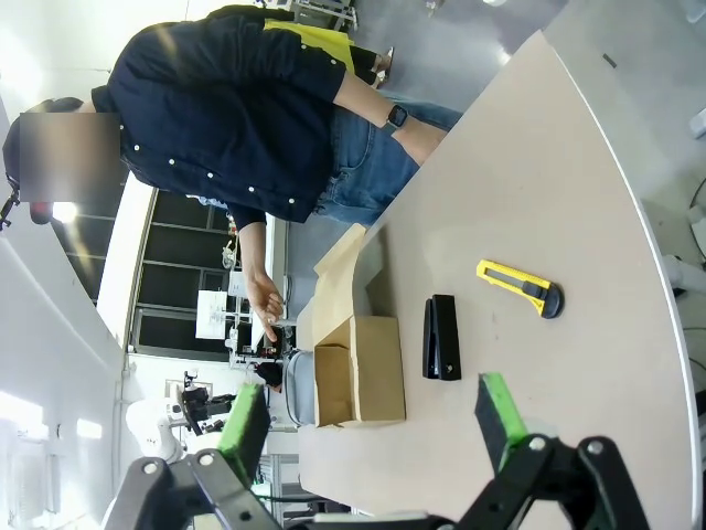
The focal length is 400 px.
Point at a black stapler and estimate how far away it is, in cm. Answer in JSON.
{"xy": [442, 356], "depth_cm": 51.9}
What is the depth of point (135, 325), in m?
5.770
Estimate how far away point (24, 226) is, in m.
2.140
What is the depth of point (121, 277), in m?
5.730
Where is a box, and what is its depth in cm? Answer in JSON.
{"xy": [359, 387], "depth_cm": 61.8}
